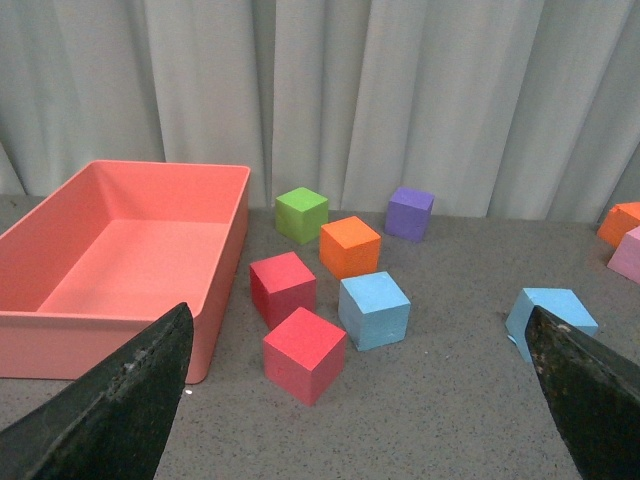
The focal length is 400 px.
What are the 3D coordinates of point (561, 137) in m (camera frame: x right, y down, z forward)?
(0.392, -0.176, 0.641)

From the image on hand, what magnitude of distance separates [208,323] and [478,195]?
1.739ft

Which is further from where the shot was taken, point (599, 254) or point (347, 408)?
point (599, 254)

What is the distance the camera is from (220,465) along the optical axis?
1.108 ft

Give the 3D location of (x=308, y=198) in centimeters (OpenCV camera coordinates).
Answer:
(-1.7, -7.4, 62.8)

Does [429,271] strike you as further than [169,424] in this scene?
Yes

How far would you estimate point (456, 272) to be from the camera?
1.923ft

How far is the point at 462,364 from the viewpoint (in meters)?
0.442

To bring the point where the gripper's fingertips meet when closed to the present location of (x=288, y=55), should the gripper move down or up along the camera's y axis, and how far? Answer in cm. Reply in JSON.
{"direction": "up", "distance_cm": 29.3}

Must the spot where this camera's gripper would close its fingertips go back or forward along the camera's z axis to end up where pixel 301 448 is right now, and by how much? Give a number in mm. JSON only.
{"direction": "forward", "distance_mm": 252}

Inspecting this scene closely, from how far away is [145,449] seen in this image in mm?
79

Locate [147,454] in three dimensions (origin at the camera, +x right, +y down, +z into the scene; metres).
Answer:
(-0.035, 0.042, 0.080)

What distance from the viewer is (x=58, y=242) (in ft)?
1.705

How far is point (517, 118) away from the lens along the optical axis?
0.653 meters

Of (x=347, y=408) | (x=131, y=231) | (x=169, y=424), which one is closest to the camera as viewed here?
(x=169, y=424)

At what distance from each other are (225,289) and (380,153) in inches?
13.73

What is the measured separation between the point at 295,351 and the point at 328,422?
75mm

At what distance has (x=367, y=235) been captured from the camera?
544 mm

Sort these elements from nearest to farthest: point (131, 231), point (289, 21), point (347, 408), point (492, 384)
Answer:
1. point (347, 408)
2. point (492, 384)
3. point (289, 21)
4. point (131, 231)

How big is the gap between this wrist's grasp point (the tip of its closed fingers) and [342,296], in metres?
0.368

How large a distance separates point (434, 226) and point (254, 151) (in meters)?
0.335

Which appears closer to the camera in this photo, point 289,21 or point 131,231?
point 289,21

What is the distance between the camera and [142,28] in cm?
58.5

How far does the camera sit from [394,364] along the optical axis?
0.439 metres

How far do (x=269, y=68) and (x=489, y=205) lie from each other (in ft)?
1.502

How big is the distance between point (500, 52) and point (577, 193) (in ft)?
1.040

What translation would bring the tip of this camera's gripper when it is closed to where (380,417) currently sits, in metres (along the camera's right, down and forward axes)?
(0.049, 0.147, 0.281)
